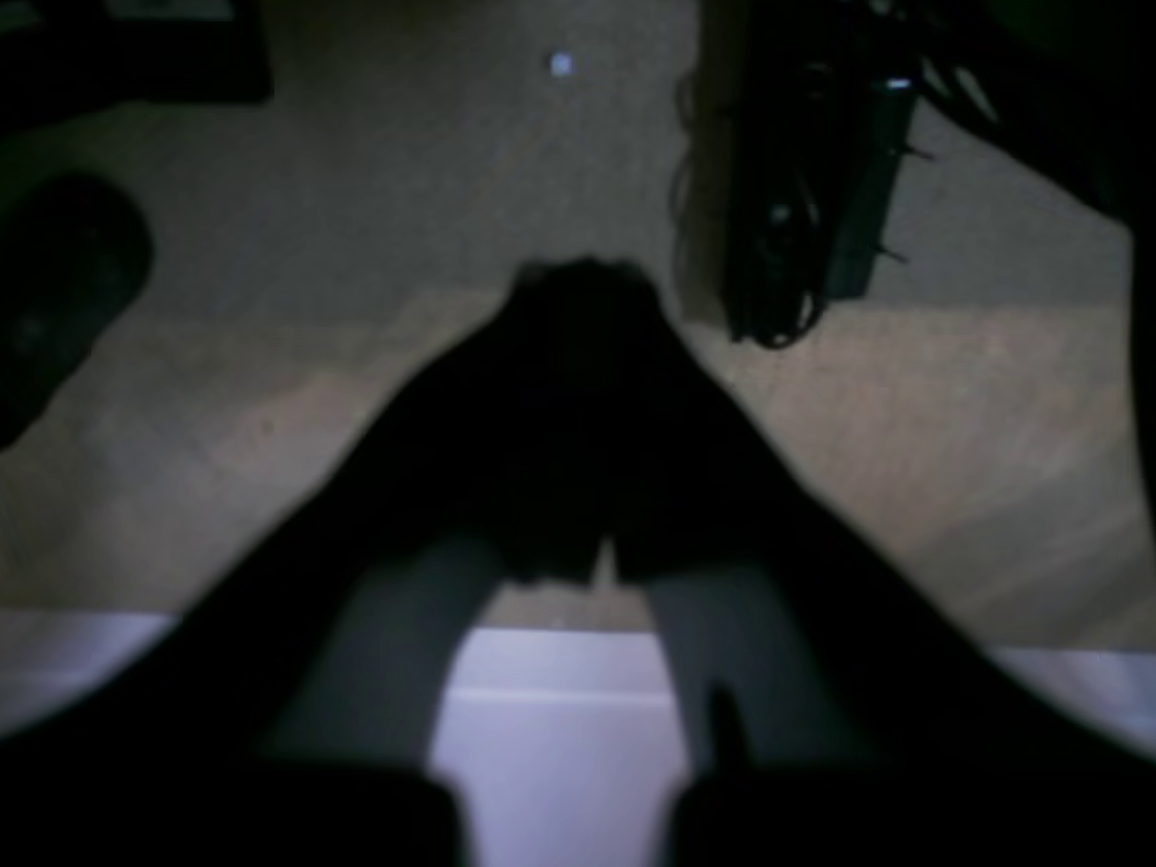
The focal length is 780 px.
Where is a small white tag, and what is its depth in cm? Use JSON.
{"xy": [126, 4], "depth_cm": 57.0}
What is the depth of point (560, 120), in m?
0.65
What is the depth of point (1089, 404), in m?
0.83
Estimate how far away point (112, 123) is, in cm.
67.2
